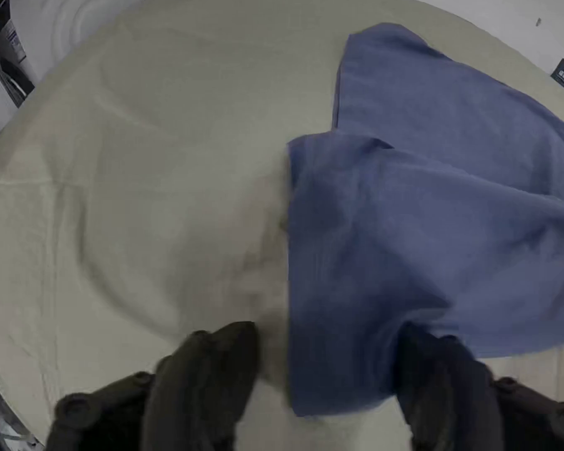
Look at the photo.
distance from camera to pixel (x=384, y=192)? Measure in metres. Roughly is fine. It's 0.15 metres away.
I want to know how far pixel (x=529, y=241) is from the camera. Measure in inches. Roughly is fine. Depth: 5 inches.
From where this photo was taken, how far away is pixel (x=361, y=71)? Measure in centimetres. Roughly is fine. Roughly 18 centimetres from the viewpoint.
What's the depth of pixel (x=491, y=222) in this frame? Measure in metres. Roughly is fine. Its depth is about 0.14 metres.
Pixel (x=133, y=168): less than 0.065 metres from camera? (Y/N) N
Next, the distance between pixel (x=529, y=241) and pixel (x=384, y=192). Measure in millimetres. Roughly 159 millimetres in a straight line.
